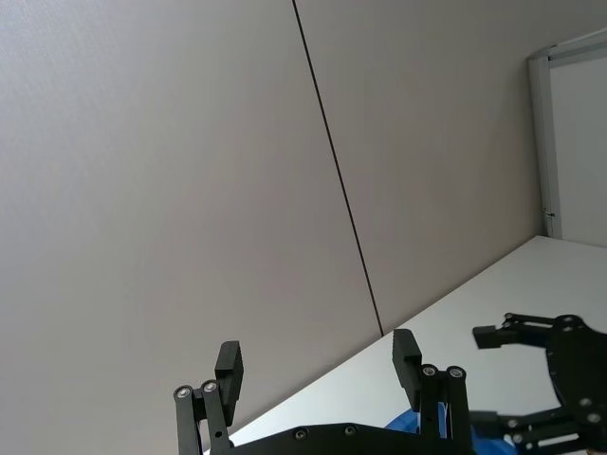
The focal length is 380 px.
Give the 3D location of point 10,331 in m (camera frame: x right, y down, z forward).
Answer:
(-0.305, 0.114, 0.384)

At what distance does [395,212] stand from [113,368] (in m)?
0.445

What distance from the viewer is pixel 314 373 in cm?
56.9

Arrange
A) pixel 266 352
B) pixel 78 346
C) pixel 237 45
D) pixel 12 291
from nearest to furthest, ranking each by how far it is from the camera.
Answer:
pixel 12 291
pixel 78 346
pixel 237 45
pixel 266 352

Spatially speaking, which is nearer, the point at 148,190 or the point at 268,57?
the point at 148,190

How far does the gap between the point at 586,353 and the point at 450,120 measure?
1.530ft

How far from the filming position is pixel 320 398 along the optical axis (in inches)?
20.87

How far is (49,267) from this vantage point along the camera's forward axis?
39.6 cm

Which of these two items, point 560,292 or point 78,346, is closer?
point 78,346

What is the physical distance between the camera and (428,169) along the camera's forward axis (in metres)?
0.613

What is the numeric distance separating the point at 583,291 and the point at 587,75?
0.345m

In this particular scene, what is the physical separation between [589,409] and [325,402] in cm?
36.7

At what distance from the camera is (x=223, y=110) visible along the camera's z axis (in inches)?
17.98

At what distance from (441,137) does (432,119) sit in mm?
36

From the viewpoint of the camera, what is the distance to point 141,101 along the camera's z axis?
415mm

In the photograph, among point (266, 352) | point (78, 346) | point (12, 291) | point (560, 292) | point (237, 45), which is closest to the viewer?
point (12, 291)

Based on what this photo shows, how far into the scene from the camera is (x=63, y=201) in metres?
0.394

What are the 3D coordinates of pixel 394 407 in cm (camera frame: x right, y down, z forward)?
(11.6, 24.1, 48.3)

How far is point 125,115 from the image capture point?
410mm

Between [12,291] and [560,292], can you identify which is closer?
[12,291]

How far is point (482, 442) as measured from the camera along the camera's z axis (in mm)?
339

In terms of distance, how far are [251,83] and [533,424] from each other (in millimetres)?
435

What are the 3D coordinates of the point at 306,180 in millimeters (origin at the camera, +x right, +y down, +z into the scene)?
(2, -57, 519)
